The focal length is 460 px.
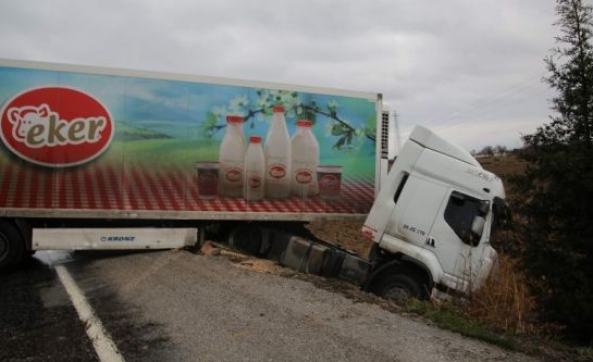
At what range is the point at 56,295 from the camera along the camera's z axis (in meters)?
6.01

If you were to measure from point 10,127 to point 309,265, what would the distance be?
17.1 feet

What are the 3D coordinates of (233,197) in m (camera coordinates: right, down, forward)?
(-1.11, 0.29, 8.08)

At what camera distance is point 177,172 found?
25.8 ft

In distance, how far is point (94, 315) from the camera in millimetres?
4942

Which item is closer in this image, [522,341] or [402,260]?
[522,341]

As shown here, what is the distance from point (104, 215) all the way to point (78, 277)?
112 cm

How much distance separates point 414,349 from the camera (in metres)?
3.95

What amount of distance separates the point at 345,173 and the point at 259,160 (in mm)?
1642

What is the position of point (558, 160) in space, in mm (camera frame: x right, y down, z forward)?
(3028, -239, 5243)

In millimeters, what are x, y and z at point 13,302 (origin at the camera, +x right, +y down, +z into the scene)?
(-3514, 1514, 5771)

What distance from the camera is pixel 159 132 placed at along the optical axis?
307 inches

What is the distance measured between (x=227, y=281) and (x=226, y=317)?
1492 millimetres

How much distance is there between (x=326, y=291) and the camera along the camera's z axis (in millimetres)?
5864

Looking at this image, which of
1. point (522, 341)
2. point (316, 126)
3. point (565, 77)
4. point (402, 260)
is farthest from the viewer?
point (316, 126)

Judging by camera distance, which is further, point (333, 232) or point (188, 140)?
point (333, 232)

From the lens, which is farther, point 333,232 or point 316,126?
point 333,232

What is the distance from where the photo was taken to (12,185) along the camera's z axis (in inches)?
288

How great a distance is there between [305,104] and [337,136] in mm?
845

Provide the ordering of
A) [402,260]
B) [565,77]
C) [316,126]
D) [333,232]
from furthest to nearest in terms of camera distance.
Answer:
1. [333,232]
2. [316,126]
3. [402,260]
4. [565,77]

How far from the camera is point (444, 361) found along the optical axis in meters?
3.73

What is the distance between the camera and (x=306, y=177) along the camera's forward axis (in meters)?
8.38

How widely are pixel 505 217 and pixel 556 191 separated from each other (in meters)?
1.66
